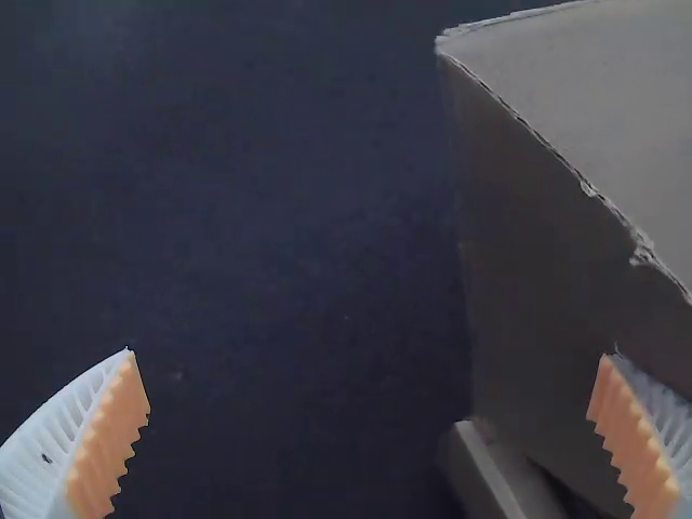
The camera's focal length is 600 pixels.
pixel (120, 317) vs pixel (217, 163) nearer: pixel (120, 317)
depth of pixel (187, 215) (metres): 0.341
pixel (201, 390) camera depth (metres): 0.288
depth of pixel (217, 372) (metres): 0.293
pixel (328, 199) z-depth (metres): 0.342
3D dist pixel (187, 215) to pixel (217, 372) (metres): 0.102
